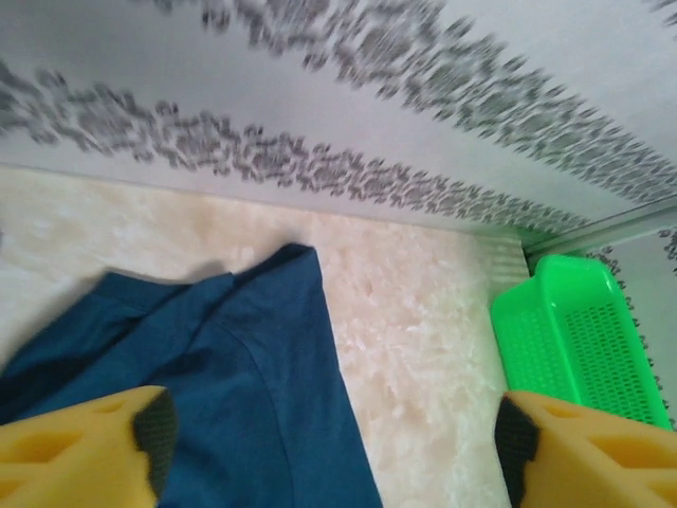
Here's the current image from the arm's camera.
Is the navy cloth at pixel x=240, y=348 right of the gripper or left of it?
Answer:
left
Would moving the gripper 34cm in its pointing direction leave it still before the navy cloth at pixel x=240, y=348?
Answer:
no
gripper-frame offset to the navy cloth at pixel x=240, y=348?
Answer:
left by 7.4cm, down by 13.8cm and forward by 19.5cm
